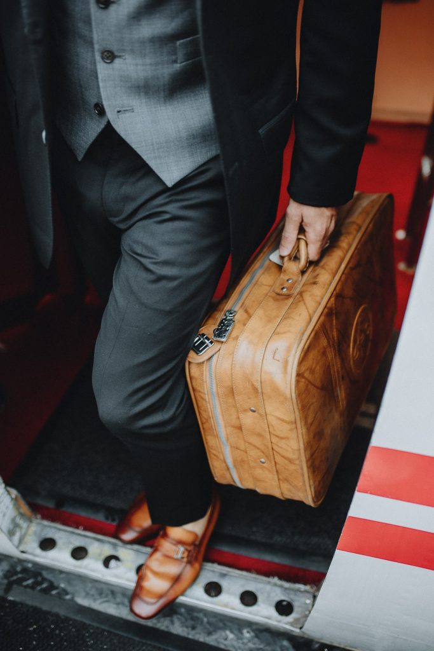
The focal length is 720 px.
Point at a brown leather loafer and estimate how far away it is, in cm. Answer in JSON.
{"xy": [171, 566], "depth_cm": 140.2}
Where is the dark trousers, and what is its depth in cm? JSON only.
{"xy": [147, 304], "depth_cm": 116.8}
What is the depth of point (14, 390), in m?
1.917
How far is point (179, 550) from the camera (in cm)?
140.9
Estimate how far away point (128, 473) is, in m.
1.690
